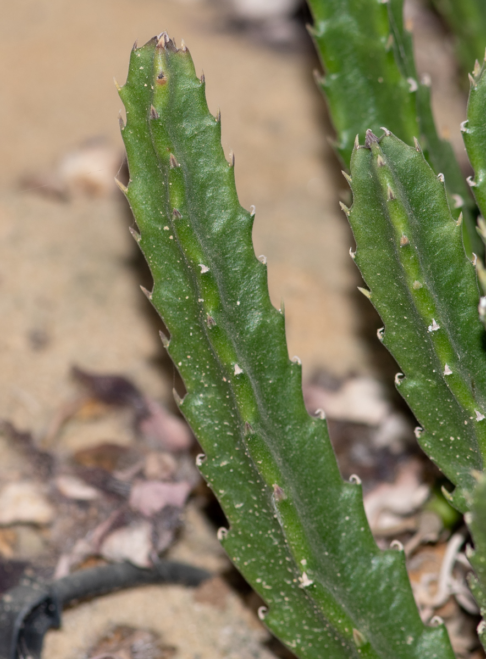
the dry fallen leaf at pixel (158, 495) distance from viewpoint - 28.4 centimetres
